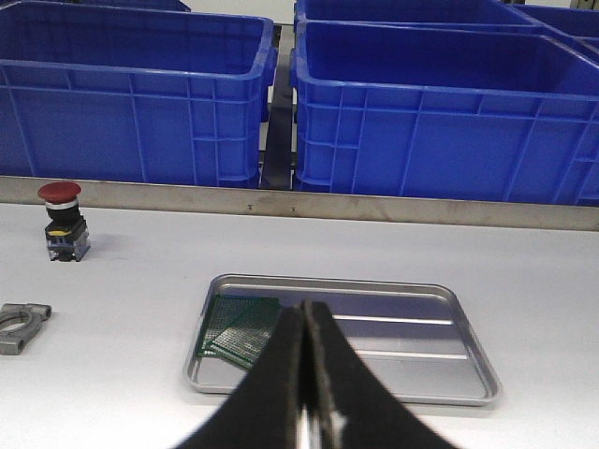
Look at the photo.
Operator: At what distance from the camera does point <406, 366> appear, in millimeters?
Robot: Approx. 371mm.
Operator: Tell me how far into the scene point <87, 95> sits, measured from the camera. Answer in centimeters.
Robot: Approx. 53.0cm.
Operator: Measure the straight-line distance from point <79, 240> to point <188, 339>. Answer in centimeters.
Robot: Approx. 17.8cm.
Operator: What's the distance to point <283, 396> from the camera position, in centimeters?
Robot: Approx. 7.5cm.
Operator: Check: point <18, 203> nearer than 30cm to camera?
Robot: No.
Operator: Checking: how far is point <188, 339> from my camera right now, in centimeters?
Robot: Approx. 38.8cm.
